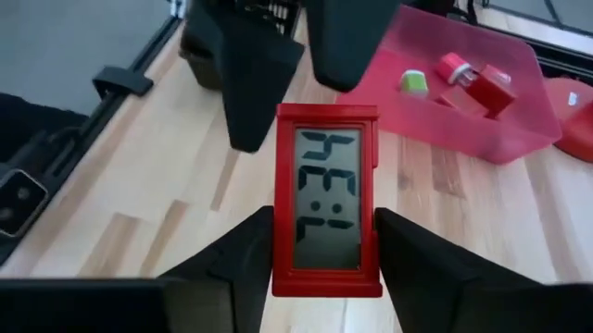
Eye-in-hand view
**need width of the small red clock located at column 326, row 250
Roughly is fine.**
~3 cm.

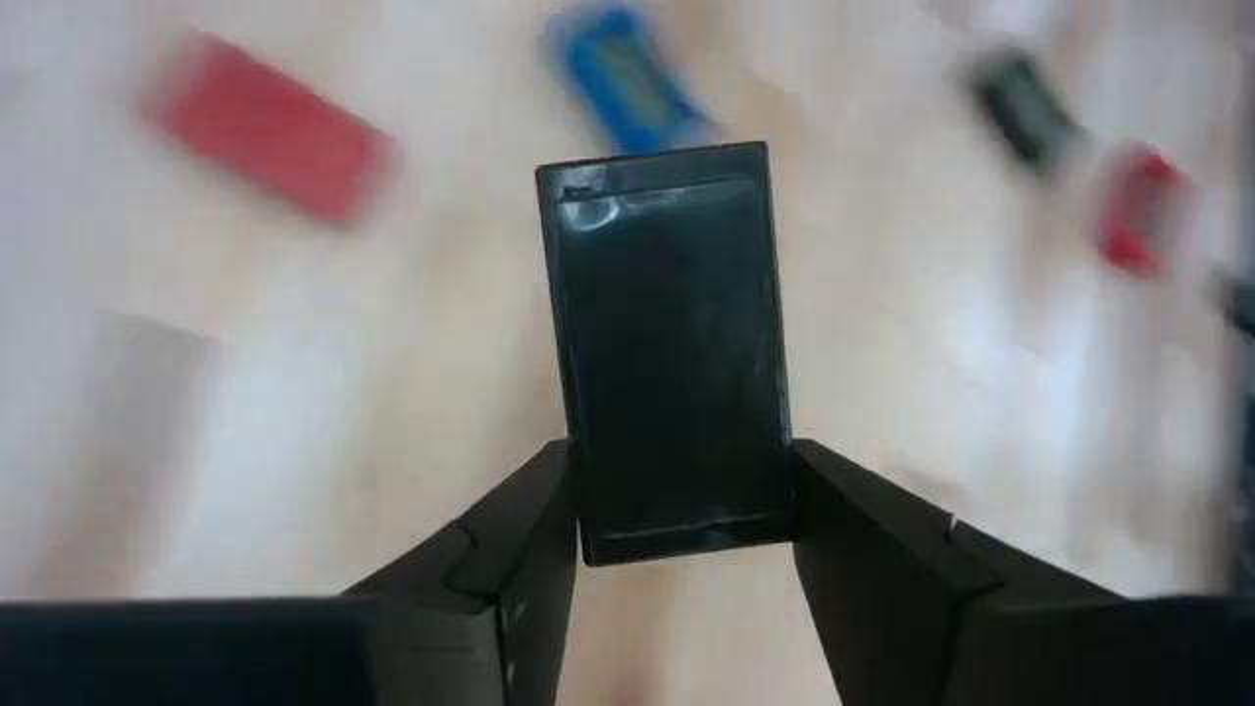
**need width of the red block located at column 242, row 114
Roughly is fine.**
~3 cm.

